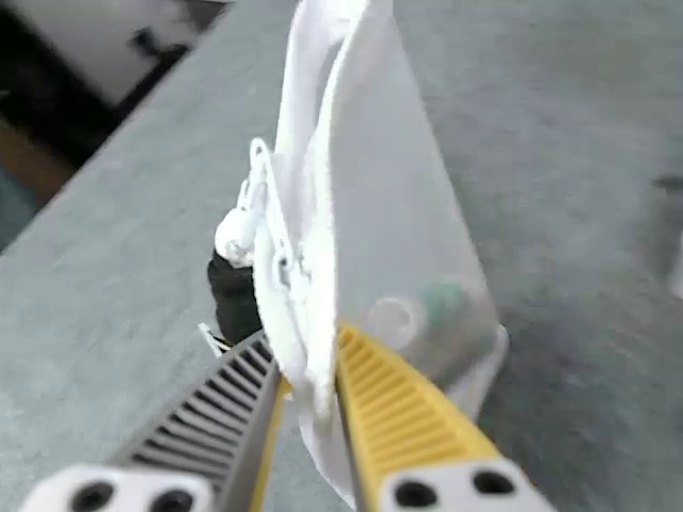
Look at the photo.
The depth of the spot at column 554, row 381 is 27.6 cm.
The spot at column 163, row 48 sits 165.2 cm from the camera.
The real-world distance between the spot at column 85, row 238 and the spot at column 571, row 126 is approximately 45.2 cm.
The segment joining the spot at column 284, row 453 and the spot at column 268, row 32 has a length of 46.5 cm.
